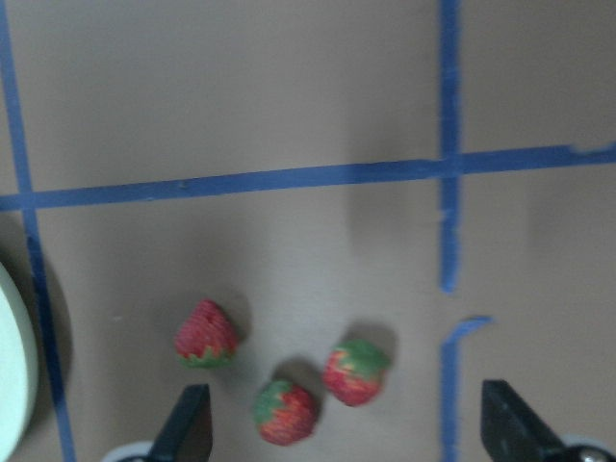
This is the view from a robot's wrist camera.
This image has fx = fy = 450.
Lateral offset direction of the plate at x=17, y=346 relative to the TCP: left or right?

left

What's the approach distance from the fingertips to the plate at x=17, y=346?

about 0.107 m

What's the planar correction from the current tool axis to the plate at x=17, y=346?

left 0.191 m and down 0.023 m

